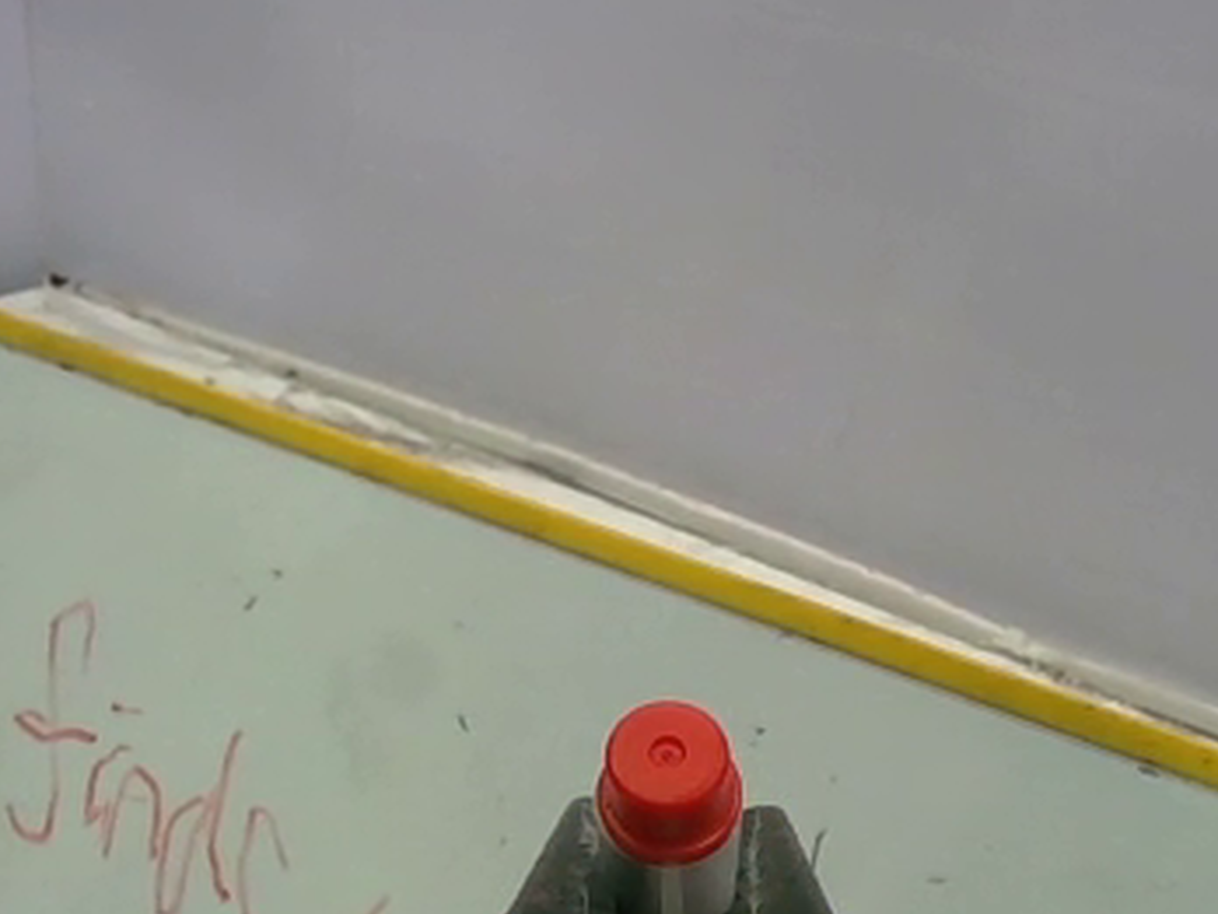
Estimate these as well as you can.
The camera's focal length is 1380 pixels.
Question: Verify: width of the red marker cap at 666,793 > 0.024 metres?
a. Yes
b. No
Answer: b

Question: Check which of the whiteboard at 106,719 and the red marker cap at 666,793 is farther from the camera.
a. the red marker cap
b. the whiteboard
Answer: b

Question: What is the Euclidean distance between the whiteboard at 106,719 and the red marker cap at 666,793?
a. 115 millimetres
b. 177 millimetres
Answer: b

